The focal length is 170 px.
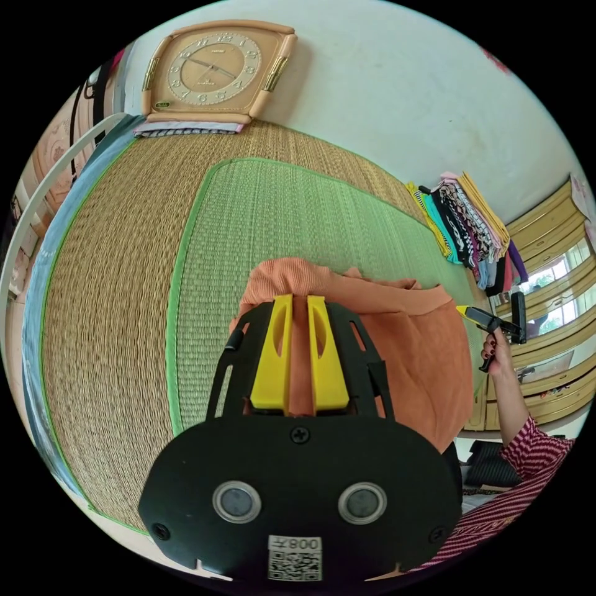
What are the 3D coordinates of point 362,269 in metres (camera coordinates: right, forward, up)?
(0.143, 0.387, 0.076)

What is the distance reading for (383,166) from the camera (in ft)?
2.261

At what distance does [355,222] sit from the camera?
432 mm

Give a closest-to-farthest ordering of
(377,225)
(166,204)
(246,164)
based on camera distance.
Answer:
(166,204) < (246,164) < (377,225)

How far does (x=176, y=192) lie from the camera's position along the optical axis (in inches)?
10.06

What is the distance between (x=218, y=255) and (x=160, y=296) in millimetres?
112

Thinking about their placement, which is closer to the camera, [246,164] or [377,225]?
[246,164]

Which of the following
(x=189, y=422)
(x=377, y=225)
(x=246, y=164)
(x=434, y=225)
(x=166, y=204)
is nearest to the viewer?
(x=189, y=422)

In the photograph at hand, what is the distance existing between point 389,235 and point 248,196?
1.414ft

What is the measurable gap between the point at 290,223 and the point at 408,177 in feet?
3.082

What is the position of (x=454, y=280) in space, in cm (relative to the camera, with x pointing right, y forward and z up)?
(79.9, 69.0, 11.4)

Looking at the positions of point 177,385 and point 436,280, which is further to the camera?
point 436,280

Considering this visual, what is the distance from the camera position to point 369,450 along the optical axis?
0.136 feet

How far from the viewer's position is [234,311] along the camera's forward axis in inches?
9.65

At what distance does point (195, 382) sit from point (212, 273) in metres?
0.162

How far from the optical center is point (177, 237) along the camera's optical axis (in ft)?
0.783

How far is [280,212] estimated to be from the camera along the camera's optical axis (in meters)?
0.339

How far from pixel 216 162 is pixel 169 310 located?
374mm

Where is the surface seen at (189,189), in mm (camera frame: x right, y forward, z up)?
(-232, 270, 234)

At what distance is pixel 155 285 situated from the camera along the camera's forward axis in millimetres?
207

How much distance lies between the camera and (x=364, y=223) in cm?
44.8

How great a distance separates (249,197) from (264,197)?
3.4 cm

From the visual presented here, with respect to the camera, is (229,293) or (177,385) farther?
(229,293)
